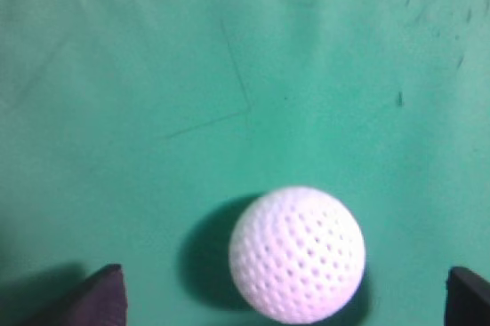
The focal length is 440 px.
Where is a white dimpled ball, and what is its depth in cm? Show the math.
Location: (298, 254)
Opposite edges: (297, 186), (297, 323)
Apparent size = 323 - 186 = 137 px
Physical size ≈ 4.0 cm
Distance from the camera = focal length * physical size / apparent size = 440 * 4.0 / 137 = 12.8 cm
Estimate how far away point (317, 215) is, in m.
0.126
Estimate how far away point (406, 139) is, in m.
0.144
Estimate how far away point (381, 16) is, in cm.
13.6
